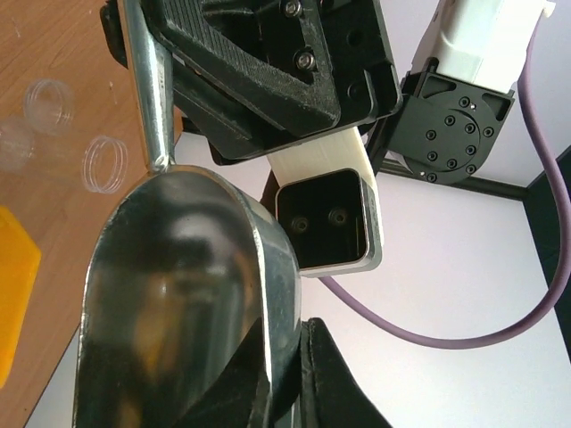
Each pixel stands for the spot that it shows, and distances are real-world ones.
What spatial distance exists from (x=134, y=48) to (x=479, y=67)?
0.201 meters

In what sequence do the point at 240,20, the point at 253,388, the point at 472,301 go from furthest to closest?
the point at 472,301, the point at 240,20, the point at 253,388

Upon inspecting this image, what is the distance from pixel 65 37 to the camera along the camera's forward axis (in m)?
0.429

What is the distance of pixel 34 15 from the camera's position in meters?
0.379

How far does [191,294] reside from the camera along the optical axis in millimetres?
113

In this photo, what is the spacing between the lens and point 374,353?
67.6 cm

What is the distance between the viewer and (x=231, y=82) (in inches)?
4.28

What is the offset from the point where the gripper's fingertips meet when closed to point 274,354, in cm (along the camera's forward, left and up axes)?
(-2.7, 0.3, 0.6)

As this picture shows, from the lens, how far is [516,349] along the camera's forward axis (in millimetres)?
725

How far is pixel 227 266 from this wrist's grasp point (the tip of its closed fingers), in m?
0.030

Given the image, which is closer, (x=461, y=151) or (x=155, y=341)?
(x=155, y=341)

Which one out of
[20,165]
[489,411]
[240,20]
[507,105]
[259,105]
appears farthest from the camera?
[489,411]

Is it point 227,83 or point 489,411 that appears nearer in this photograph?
point 227,83

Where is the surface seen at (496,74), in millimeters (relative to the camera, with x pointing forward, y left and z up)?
(209, -127, 84)

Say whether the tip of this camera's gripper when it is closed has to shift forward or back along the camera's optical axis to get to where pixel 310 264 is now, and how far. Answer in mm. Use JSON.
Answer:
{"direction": "forward", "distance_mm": 58}

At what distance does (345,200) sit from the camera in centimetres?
15.2

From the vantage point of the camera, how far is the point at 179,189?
9.6 centimetres

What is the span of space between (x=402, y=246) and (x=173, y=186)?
0.805m

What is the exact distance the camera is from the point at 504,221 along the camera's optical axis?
0.933 meters

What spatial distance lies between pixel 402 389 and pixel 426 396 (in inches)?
1.78

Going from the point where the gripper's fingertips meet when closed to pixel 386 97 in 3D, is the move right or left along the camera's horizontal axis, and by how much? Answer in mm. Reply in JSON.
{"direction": "right", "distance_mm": 42}

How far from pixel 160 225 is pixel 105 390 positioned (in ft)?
0.158

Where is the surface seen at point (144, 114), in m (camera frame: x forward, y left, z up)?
(0.090, 0.037, 0.026)

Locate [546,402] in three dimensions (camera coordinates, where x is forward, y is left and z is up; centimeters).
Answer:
(67.4, -50.7, -36.9)

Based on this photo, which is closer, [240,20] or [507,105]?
[240,20]

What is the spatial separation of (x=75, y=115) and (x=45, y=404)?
47.3 cm

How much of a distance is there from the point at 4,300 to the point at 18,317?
0.075 feet
